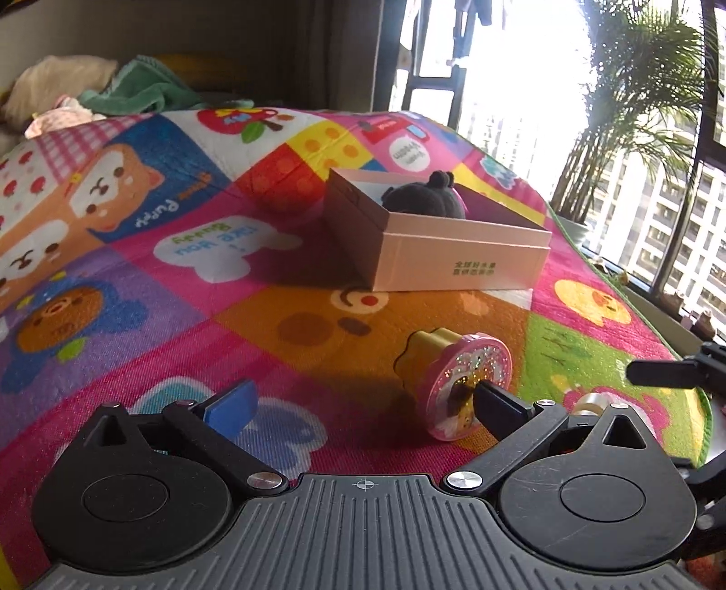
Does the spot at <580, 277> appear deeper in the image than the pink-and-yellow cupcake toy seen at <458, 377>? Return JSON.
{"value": true}

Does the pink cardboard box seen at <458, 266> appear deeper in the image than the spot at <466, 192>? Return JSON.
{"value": false}

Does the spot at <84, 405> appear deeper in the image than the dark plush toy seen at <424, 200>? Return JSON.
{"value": false}

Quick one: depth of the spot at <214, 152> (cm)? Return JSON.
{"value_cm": 40.6}

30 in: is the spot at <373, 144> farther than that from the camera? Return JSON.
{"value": false}

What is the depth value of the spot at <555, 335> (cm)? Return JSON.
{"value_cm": 27.1}

